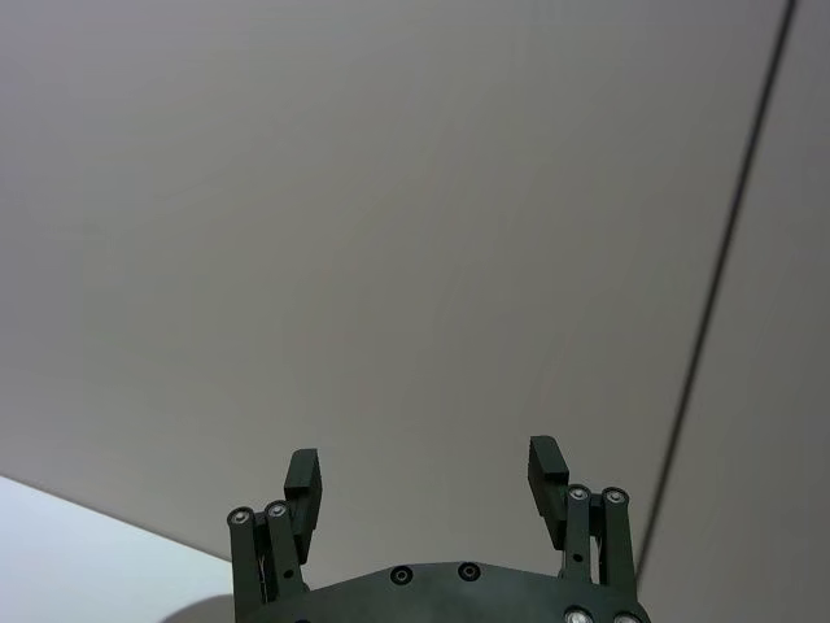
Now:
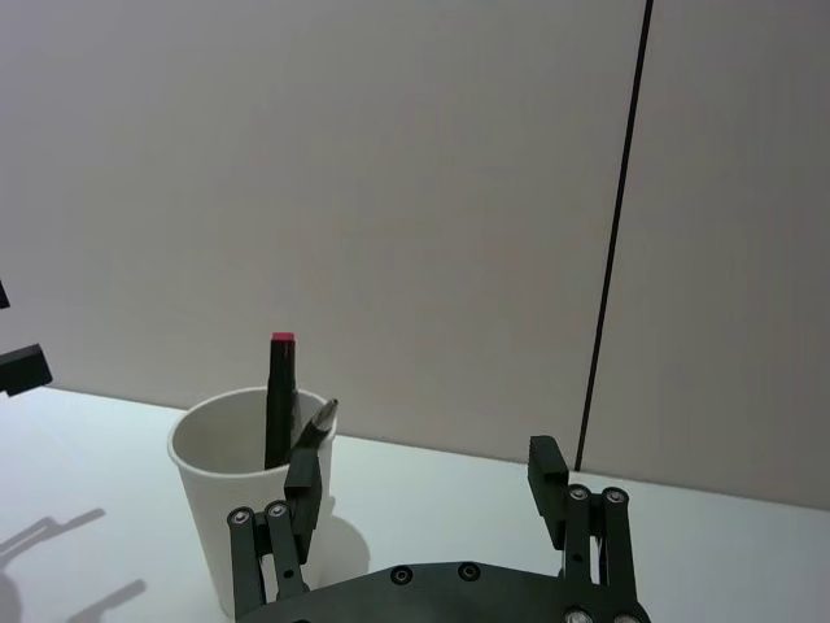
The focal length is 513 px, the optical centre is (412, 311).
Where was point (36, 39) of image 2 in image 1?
[98, 150]
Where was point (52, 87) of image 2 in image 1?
[103, 196]
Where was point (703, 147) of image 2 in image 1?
[820, 377]
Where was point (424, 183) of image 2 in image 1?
[478, 358]
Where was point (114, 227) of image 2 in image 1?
[140, 340]
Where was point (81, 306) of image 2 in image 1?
[92, 411]
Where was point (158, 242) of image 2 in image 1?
[182, 362]
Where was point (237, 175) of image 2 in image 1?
[275, 313]
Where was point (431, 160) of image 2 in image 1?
[489, 335]
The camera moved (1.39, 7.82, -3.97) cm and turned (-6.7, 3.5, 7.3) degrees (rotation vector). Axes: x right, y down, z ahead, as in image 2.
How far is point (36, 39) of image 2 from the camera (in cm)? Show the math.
Same point in image 1: (98, 150)
Lens distortion: small
Without the rotation = (98, 150) rotated by (6.7, -3.5, -7.3) degrees = (15, 121)
Shift in y = 121 - 39 = 82 px
Pixels from centre = 121 - 311 = -190 px
Depth = (focal length * move down - pixels from centre * move ahead) / shift = (513 * 7.82 - (-190) * (-3.97)) / 82 = (4011.66 - 754.3) / 82 = 3257.36 / 82 = 39.7 cm
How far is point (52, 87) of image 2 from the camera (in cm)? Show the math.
Same point in image 1: (103, 196)
Lens distortion: small
Without the rotation = (103, 196) rotated by (6.7, -3.5, -7.3) degrees = (31, 171)
Shift in y = 171 - 87 = 84 px
Pixels from centre = 171 - 311 = -140 px
Depth = (focal length * move down - pixels from centre * move ahead) / shift = (513 * 7.82 - (-140) * (-3.97)) / 84 = (4011.66 - 555.8) / 84 = 3455.86 / 84 = 41.1 cm
